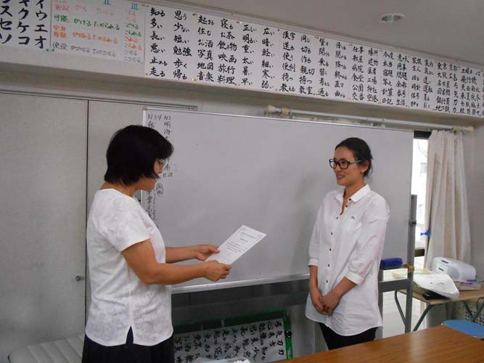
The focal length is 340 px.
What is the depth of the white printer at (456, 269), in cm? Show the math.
Opposite edges: (431, 264), (476, 275)
True size ≈ 37.8 cm
Size in the image = √((476 - 431)² + (275 - 264)²) = 46 px
Distance = focal length × true size / size in the image = 340 × 37.8 / 46 = 279.4 cm
